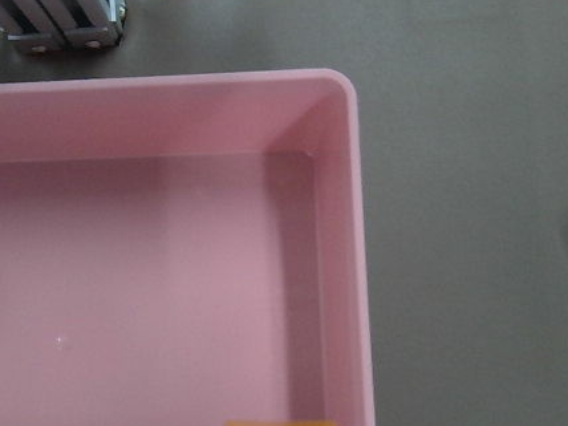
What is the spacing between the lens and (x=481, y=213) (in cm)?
36.8

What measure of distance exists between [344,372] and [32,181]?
0.216 m

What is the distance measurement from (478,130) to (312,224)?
0.372ft

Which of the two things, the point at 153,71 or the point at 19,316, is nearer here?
the point at 19,316

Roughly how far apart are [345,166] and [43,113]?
0.488ft

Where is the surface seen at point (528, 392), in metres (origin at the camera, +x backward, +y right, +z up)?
(-0.353, 0.137, -0.101)

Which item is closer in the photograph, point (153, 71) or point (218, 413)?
point (218, 413)

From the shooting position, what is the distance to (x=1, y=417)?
0.340 meters

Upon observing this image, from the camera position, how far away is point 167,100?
28.7 cm

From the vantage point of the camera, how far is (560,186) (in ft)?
1.222

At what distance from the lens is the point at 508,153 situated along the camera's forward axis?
1.228 feet

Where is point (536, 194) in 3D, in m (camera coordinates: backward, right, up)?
(-0.371, 0.147, 0.011)

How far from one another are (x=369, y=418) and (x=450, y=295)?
131 millimetres

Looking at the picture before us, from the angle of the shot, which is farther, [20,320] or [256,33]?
[256,33]

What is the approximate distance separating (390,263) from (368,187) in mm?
46

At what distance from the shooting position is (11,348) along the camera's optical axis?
346mm

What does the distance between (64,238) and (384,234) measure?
189mm

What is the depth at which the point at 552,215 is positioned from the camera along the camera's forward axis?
0.370m

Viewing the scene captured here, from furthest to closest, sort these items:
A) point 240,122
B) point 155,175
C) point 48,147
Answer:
point 155,175 → point 48,147 → point 240,122

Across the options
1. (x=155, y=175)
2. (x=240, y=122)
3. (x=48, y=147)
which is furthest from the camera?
(x=155, y=175)

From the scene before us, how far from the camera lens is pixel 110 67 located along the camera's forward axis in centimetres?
37.5

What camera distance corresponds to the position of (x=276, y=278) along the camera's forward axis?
14.05 inches

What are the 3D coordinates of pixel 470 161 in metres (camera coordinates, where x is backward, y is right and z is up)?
(-0.373, 0.109, 0.030)
